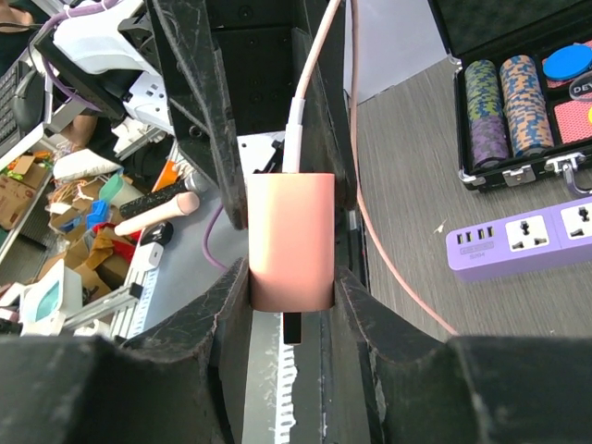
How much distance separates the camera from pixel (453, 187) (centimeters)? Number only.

50.1

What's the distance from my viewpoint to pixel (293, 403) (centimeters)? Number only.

47.2

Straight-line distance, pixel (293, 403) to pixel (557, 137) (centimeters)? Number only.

42.1

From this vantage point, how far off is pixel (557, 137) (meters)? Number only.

0.423

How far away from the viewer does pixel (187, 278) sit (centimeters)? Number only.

76.6

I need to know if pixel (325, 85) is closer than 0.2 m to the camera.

Yes.

